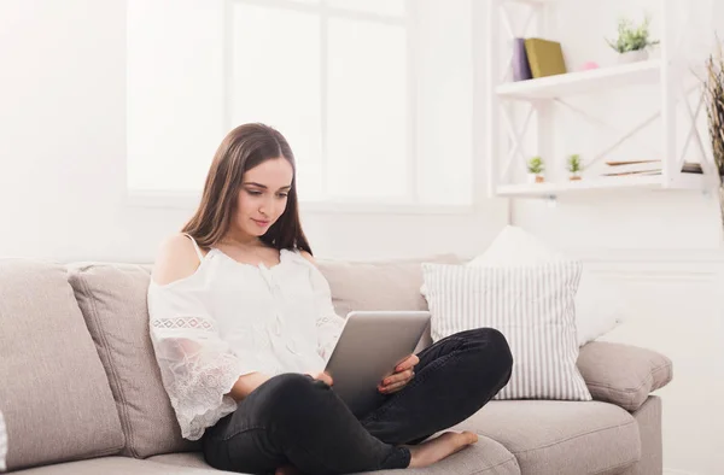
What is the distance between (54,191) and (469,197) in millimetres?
1780

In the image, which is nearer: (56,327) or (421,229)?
(56,327)

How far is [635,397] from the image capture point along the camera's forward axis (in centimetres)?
277

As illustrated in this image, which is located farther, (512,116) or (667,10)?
(512,116)

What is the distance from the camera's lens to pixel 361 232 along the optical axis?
368 cm

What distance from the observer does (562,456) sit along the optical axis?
2.45 metres

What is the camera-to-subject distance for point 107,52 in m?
2.95

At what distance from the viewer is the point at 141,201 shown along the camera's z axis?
10.0 ft

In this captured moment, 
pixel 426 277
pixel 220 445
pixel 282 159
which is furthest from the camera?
pixel 426 277

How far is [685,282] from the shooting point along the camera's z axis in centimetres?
354

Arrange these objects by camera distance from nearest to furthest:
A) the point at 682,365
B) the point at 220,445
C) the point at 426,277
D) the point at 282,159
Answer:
the point at 220,445
the point at 282,159
the point at 426,277
the point at 682,365

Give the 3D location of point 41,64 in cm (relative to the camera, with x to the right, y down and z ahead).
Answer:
(-89, -48, 280)

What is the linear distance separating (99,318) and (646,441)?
1583 mm

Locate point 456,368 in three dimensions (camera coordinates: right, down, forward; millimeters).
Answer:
(207, 286, 2193)

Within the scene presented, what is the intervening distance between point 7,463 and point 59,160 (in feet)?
3.86

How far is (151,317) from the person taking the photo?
2.22 m

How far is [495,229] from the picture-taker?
13.6ft

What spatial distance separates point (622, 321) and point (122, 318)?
1.59 metres

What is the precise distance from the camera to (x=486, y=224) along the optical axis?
13.4ft

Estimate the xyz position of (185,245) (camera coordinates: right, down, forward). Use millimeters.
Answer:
(-408, 18, 2320)

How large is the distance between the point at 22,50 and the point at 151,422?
3.89 feet

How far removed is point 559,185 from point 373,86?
87 centimetres
